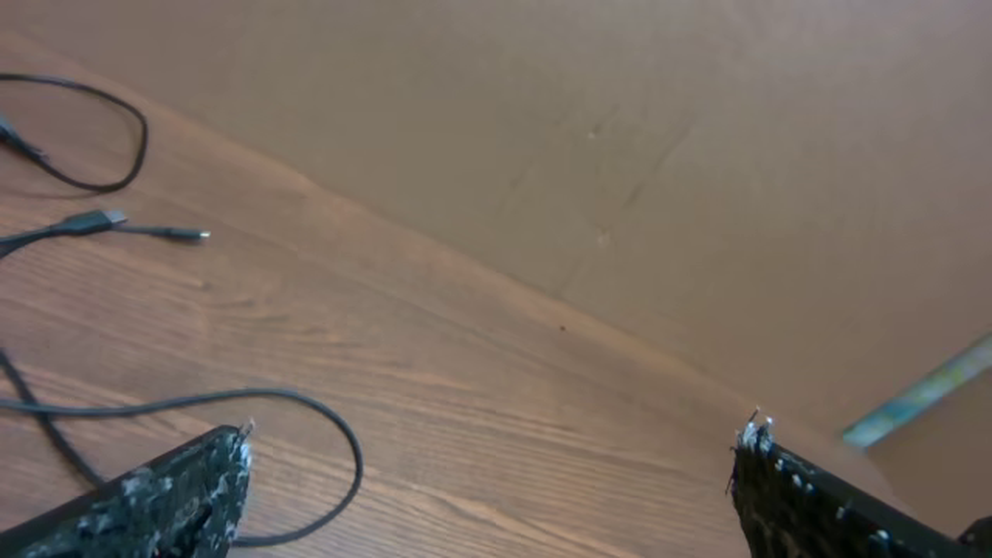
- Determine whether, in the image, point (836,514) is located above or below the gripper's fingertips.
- below
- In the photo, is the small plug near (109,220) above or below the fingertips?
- above
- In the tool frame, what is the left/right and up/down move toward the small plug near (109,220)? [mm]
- left by 297 mm / down by 55 mm
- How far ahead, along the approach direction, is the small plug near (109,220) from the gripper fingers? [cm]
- 29 cm
